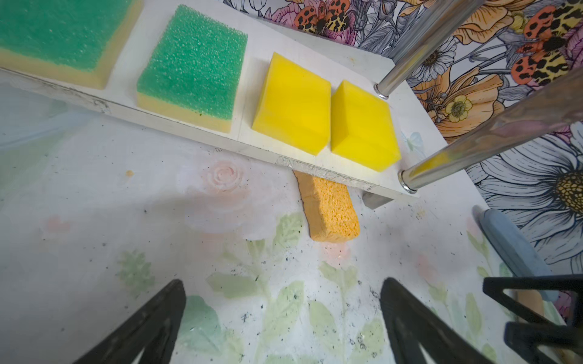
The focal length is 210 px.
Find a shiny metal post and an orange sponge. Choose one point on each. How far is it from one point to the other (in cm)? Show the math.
Shiny metal post: pixel (446, 15), depth ≈ 25.1 cm
Orange sponge: pixel (331, 214), depth ≈ 23.0 cm
Offset across the image ≈ 26.8 cm
Depth offset = 25.1 - 23.0 = 2.1 cm
Straight-line distance = √(offset across the image² + depth offset²) = √(26.8² + 2.1²) = 26.9 cm
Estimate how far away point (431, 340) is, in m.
0.065
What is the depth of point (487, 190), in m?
0.519
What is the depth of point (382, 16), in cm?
54.6
